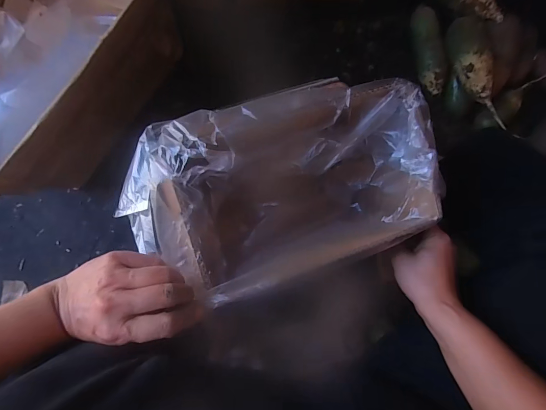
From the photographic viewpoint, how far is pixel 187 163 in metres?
0.27

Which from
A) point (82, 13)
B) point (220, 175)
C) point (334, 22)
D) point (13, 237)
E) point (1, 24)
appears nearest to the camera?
point (220, 175)

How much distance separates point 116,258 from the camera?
0.899ft

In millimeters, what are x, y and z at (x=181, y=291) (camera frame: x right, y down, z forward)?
(-77, 74, 281)

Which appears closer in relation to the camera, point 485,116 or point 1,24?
point 1,24

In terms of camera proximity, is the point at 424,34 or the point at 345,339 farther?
the point at 424,34

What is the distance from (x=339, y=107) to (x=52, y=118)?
12.67 inches

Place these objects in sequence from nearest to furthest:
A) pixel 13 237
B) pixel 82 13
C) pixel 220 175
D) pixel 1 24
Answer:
pixel 220 175 < pixel 1 24 < pixel 82 13 < pixel 13 237

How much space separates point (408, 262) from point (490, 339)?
0.10 m

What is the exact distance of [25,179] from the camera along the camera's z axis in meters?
0.41

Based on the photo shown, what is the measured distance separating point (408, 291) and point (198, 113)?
28.1cm

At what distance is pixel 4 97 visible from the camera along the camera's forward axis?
363mm

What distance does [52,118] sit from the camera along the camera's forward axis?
0.38m

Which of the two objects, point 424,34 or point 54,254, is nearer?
point 54,254

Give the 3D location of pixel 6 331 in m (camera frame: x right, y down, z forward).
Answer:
(-0.209, 0.099, 0.261)

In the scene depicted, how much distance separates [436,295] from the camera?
13.05 inches

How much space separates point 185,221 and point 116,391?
0.432 ft

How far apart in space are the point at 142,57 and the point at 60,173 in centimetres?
20.6

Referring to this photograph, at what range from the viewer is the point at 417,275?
1.137 feet

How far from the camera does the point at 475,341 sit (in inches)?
11.95

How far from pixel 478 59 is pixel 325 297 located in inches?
20.64

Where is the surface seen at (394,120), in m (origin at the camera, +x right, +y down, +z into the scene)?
(0.126, -0.088, 0.339)

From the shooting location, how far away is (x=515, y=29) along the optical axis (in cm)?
64.1
